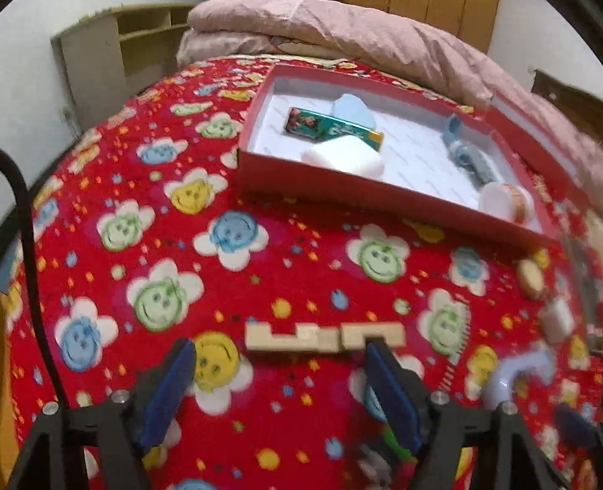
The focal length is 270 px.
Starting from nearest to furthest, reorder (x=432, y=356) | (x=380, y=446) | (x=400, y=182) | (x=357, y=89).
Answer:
(x=380, y=446) → (x=432, y=356) → (x=400, y=182) → (x=357, y=89)

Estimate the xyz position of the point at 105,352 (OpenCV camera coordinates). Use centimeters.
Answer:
(-9.8, 5.2, 9.9)

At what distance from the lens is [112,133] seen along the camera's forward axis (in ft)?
0.642

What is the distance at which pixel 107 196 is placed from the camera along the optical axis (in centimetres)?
15.2

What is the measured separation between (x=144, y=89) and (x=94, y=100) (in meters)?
0.678

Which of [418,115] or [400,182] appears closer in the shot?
[400,182]

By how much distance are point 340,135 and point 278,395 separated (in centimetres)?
18.6

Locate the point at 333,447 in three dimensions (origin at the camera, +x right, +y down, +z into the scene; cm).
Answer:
(1.7, 9.0, 9.5)

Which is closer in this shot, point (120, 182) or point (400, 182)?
point (120, 182)

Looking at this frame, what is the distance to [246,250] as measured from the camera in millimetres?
146

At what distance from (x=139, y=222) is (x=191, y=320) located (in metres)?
0.075

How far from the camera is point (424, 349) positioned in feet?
0.418

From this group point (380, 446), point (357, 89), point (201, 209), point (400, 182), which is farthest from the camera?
point (357, 89)

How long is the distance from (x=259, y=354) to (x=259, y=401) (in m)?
0.023

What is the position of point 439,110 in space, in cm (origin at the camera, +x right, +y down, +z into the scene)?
(16.6, -16.3, 25.8)

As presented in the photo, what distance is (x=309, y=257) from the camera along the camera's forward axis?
0.483ft

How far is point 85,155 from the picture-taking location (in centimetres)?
18.1

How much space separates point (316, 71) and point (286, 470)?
0.327 metres

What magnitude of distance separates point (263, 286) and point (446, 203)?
123mm

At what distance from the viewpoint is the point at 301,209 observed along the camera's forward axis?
0.544ft

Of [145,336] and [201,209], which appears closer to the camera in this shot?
[145,336]

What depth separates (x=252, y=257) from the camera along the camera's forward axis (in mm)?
144

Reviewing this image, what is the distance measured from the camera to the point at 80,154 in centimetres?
18.4
